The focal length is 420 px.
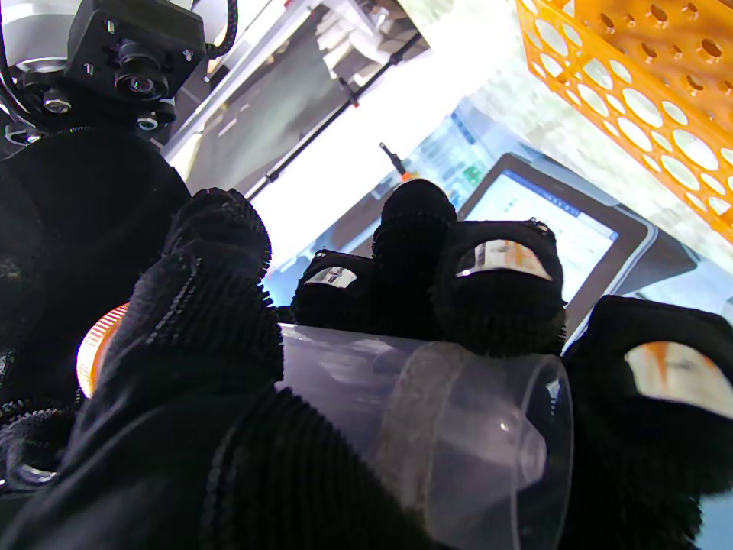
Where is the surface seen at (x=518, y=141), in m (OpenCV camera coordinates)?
(0.359, -0.313, 0.962)

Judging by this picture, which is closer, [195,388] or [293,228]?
[195,388]

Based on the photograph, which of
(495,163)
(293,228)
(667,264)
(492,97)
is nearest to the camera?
(667,264)

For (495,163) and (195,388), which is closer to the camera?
(195,388)

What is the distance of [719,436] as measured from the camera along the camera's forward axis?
61 mm

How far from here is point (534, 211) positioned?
2.754 feet

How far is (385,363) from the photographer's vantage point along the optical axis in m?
0.09

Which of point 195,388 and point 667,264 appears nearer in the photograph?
point 195,388

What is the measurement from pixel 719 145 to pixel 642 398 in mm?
200

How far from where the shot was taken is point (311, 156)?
1627 millimetres

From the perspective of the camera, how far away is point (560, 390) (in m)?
0.08

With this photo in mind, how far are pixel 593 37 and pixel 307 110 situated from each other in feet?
5.57

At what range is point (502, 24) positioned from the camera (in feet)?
1.54

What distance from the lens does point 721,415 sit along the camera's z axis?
0.06m

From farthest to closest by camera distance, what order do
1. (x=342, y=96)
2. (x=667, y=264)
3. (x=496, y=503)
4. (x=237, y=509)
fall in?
(x=342, y=96), (x=667, y=264), (x=496, y=503), (x=237, y=509)

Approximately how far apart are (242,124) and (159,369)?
2568mm

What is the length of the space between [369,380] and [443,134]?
45.28 inches

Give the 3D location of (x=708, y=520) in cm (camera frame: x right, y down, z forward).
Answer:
(38.5, 27.6, 44.4)

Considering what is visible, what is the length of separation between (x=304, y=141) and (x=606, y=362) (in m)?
1.64

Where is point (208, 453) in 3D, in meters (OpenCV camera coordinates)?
(-0.020, 0.023, 0.055)

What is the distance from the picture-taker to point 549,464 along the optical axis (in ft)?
0.24

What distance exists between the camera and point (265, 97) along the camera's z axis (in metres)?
2.41

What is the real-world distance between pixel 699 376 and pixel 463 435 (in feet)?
0.13
